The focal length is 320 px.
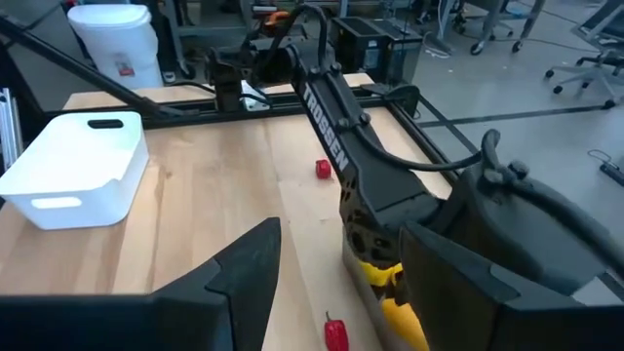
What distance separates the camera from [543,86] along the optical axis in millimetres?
2845

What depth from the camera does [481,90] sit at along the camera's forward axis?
8.998 feet

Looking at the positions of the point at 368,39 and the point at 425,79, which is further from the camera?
the point at 425,79

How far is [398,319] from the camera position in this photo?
0.327m

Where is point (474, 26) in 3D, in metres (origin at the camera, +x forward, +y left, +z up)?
(3.882, -1.988, 1.874)

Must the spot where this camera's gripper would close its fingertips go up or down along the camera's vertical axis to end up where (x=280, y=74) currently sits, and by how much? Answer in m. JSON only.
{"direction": "up", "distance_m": 0.138}

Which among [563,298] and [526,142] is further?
[526,142]

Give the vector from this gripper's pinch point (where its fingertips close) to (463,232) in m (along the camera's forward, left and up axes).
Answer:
(0.076, -0.078, -0.013)

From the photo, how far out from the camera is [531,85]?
2855mm

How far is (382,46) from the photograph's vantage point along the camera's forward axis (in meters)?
2.151

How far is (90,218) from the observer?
0.445m

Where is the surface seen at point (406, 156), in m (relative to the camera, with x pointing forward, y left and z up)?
(0.625, -0.183, 0.043)

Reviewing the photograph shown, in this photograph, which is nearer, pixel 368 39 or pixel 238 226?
pixel 238 226

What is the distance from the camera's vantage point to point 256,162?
58.9 centimetres

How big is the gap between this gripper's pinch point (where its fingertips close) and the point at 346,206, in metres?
0.164

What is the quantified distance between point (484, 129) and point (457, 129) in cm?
19.8

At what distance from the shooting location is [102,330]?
35 millimetres

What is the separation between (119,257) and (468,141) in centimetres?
219.4

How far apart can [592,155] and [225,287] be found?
9.105ft

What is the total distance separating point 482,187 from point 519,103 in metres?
2.951

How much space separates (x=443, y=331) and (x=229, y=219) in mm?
436

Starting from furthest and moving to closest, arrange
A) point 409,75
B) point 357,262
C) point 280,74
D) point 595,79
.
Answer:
point 595,79, point 409,75, point 357,262, point 280,74

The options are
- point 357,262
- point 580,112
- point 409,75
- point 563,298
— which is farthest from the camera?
point 580,112

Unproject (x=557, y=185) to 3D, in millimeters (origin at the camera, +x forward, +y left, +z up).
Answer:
(1850, -1438, -44)

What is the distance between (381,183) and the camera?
0.263 metres

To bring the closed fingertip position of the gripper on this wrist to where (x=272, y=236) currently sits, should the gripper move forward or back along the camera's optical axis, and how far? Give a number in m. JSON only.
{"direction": "back", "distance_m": 0.020}

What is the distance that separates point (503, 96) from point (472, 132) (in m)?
0.757
